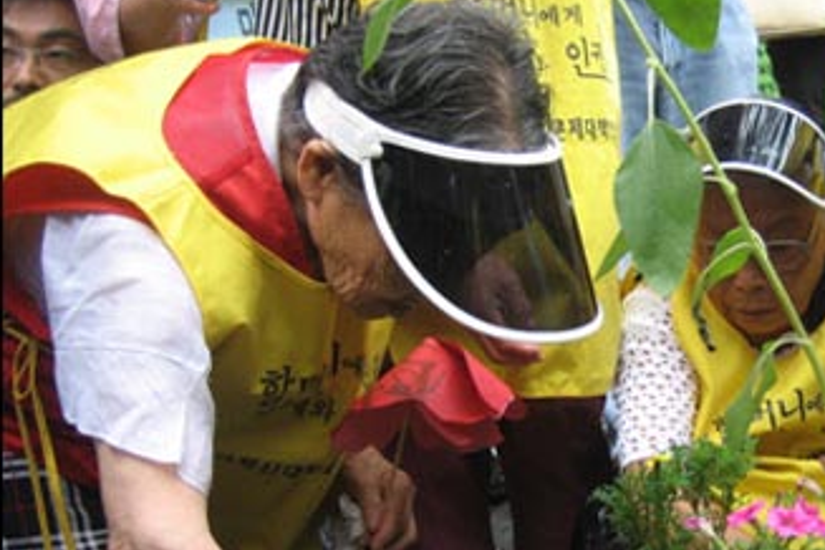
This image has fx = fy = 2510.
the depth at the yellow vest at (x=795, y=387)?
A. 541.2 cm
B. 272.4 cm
B.
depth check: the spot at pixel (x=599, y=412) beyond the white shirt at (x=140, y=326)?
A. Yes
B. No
A.
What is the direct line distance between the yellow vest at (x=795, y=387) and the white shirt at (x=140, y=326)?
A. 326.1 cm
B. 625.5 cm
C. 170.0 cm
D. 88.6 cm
D.
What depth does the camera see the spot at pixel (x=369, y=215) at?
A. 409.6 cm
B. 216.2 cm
B.
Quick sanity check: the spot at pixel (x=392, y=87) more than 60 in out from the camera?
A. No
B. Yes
B.
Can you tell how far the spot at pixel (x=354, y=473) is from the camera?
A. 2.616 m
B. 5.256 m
A.
